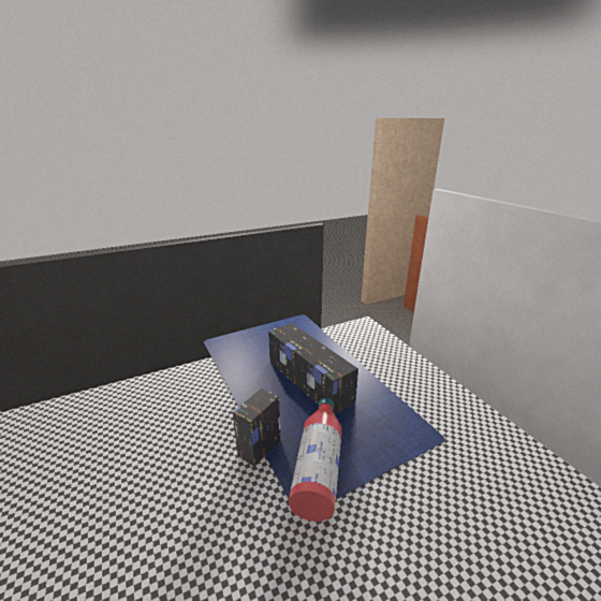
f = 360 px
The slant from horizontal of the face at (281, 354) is 90 deg.
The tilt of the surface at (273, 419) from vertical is 0 deg.
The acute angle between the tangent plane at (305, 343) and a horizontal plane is 0 deg.
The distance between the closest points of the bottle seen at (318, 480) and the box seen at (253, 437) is 4 cm.
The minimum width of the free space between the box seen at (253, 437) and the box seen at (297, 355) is 12 cm.
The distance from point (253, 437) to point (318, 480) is 13 cm.
